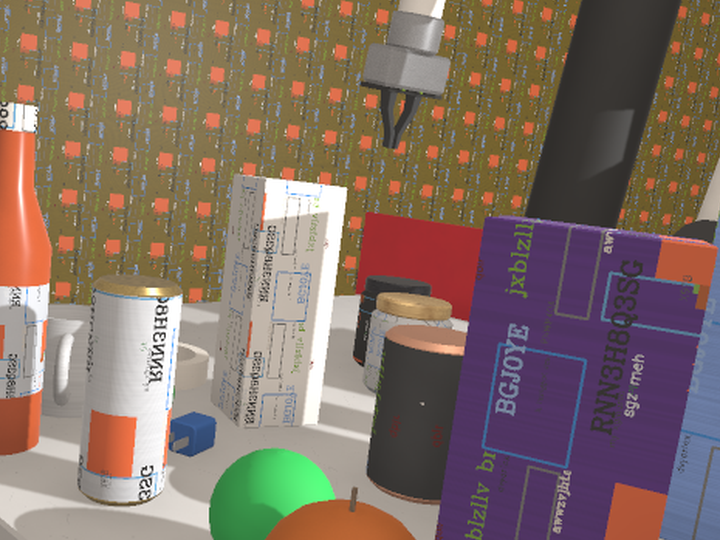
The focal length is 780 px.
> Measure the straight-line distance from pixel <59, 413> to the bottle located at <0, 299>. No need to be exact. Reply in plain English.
The segment joining pixel <59, 413> and the bottle located at <0, 299> has a length of 138 millimeters.
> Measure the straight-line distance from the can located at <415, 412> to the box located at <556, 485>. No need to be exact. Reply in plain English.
The segment joining the can located at <415, 412> and the box located at <556, 485> has a length of 239 millimeters.
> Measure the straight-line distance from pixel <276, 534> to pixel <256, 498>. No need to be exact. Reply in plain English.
The segment joining pixel <276, 534> and pixel <256, 498> has a length of 51 millimeters.
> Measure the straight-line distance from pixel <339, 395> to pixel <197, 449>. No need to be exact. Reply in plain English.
The segment joining pixel <339, 395> and pixel <197, 449> has a length of 235 millimeters.
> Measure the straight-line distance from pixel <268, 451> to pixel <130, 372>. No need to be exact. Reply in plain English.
The segment joining pixel <268, 451> and pixel <130, 372> has a length of 101 millimeters.
